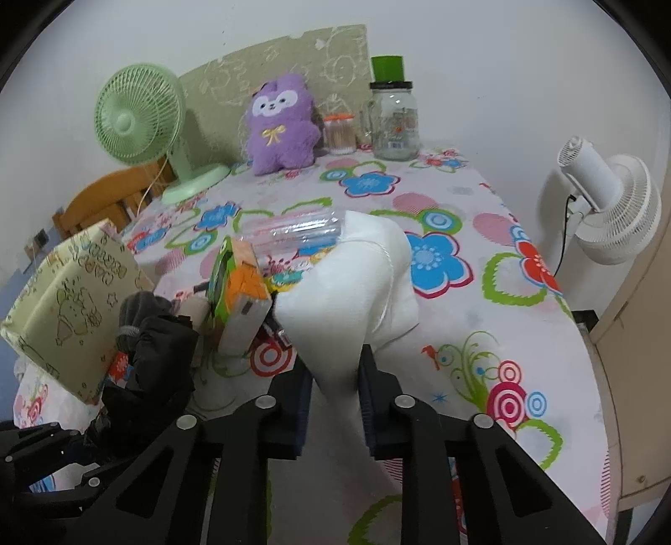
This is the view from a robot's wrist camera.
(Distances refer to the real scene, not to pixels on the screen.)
Measure the straight-line distance from the spot at pixel (323, 457) to the spot at pixel (478, 178). -> ~390 millimeters.
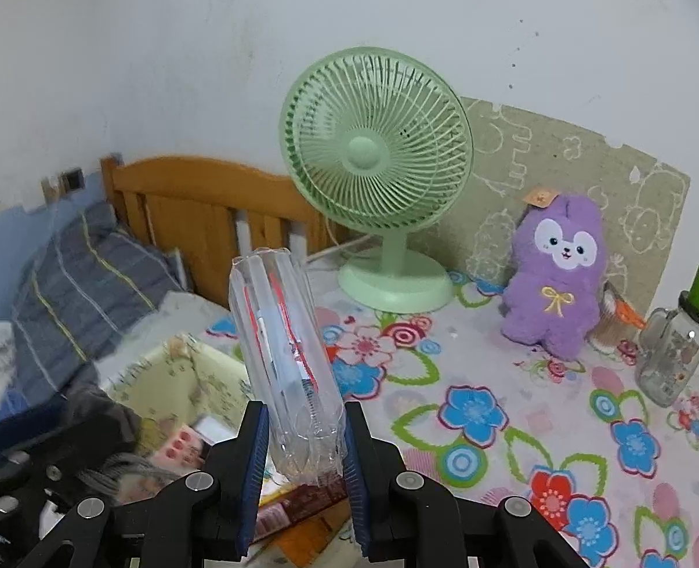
Measure the straight-line distance from the spot at pixel (305, 137) to the spot at pixel (597, 333). -> ~467 millimeters.
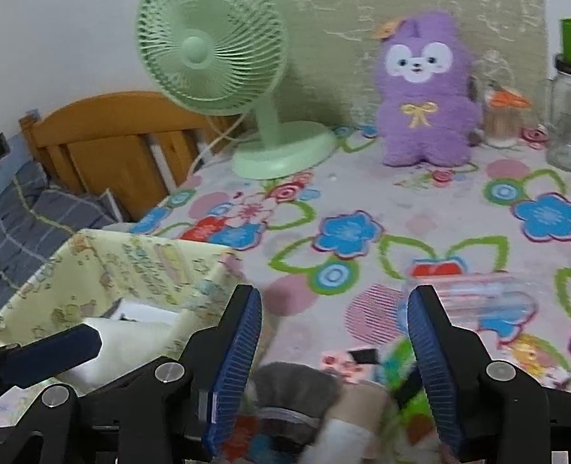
Measure the straight-line distance from the spot at pixel (536, 256) to the spot at pixel (129, 113). -> ~868 millimeters.
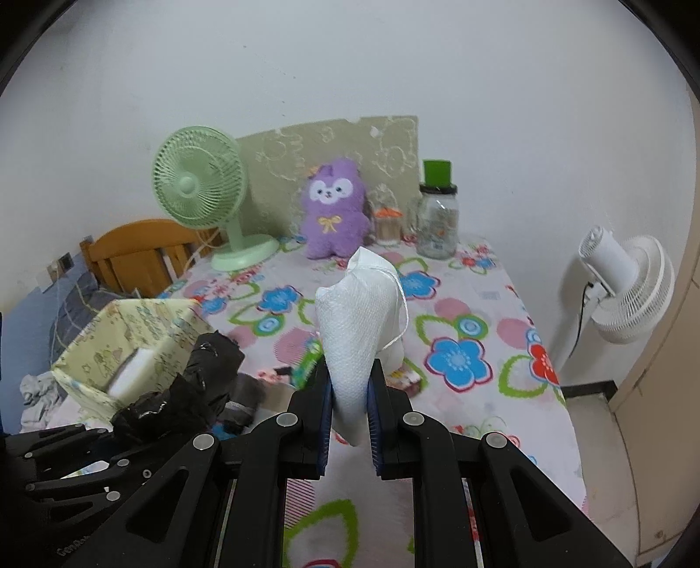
Measure the straight-line distance from the spot at pixel (141, 228) to the spot at pixel (208, 120). -> ~461 millimeters.
